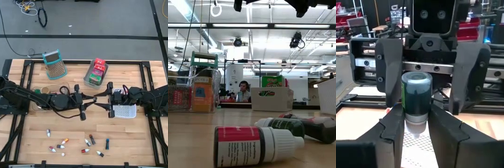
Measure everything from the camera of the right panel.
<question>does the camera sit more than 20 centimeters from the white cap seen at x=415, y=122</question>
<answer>No</answer>
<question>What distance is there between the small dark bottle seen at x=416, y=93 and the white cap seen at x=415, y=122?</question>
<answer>Somewhere around 2.0 centimeters.</answer>
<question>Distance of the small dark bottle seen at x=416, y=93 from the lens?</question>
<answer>9.0 centimeters from the camera.</answer>
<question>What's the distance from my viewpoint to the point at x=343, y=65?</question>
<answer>The camera is 383.0 centimeters from the point at x=343, y=65.</answer>
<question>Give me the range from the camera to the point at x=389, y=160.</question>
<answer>It's 5.2 centimeters away.</answer>
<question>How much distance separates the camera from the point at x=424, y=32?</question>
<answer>Close to 18.0 centimeters.</answer>
